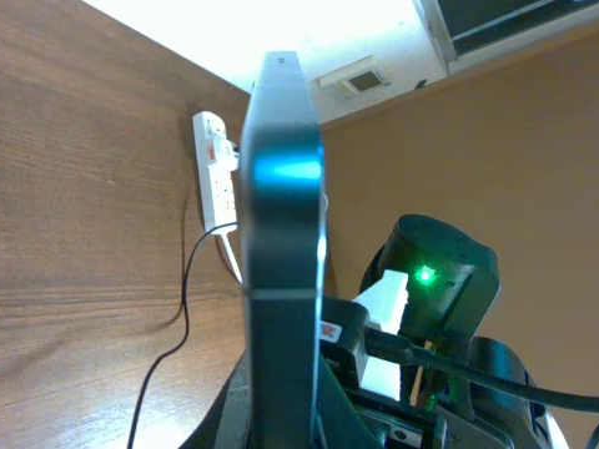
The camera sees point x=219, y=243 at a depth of 68 cm.
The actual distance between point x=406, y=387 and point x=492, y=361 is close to 7 cm.
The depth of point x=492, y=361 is 28 cm.
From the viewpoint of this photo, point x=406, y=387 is 24 cm away.
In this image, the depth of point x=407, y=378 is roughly 24 cm.
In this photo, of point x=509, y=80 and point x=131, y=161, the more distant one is point x=509, y=80.
